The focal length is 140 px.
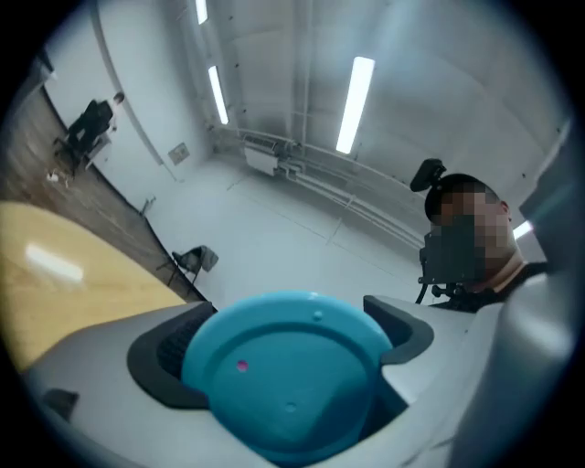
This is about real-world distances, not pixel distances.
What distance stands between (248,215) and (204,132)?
382.7cm

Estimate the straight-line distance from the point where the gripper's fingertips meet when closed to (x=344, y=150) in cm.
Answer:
257.5

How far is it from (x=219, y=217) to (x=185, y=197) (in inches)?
68.69

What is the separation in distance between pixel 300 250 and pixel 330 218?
3.701 ft

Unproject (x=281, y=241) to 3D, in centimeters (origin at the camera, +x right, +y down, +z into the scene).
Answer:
(-22.8, 21.6, 303.9)

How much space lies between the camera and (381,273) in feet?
8.679

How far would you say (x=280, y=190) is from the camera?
375.9 centimetres

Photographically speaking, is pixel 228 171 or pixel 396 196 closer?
pixel 396 196

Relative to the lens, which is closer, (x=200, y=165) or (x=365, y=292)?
(x=365, y=292)

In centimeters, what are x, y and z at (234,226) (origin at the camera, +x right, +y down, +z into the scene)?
(-139.4, -14.3, 323.6)

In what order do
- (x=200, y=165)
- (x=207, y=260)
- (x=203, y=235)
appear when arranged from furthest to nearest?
(x=200, y=165) → (x=203, y=235) → (x=207, y=260)

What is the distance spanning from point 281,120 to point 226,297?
4.332 meters

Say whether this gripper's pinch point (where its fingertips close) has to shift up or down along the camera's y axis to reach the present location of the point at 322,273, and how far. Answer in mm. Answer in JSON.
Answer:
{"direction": "down", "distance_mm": 796}

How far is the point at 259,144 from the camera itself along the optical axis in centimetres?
313.7

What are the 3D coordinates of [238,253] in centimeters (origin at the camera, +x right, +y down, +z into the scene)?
(-117.2, 47.7, 290.6)

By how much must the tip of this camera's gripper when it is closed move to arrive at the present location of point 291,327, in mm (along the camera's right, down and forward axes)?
(-8, 5, -36)

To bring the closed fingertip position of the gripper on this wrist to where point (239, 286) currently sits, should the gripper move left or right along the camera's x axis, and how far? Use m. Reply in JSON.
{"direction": "left", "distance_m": 1.059}

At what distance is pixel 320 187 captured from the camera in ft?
10.448

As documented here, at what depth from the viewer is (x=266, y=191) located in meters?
3.754

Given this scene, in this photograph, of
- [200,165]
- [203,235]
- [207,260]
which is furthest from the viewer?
[200,165]

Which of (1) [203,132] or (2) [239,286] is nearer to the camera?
(2) [239,286]

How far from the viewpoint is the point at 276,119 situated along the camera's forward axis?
2991mm

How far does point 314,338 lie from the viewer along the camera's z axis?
7.2cm

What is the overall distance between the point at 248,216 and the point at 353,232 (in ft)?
8.555

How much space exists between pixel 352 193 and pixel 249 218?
2.710 m

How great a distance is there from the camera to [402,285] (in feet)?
8.146

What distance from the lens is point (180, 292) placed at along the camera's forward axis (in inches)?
79.24
